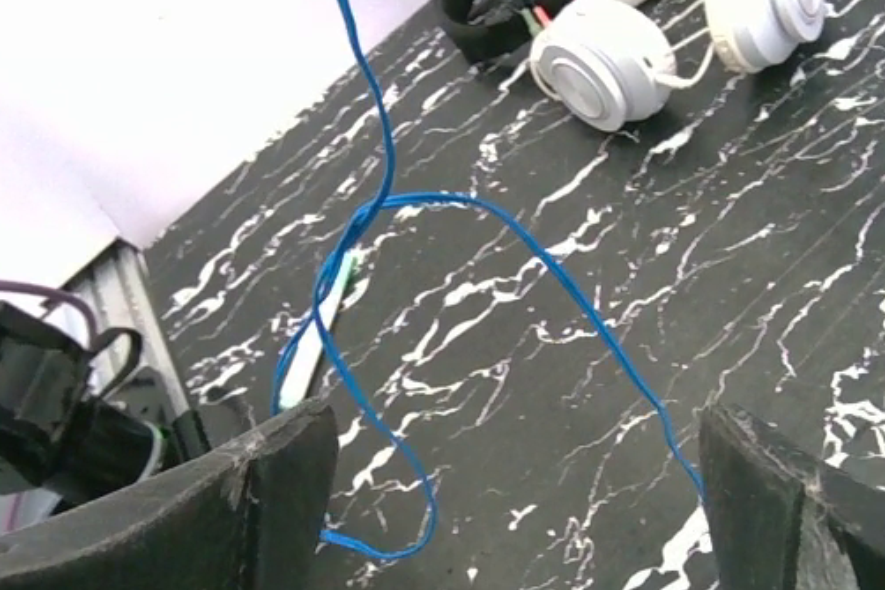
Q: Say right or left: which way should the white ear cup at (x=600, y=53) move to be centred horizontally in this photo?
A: Left
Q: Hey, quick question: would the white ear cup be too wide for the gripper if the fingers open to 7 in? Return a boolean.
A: False
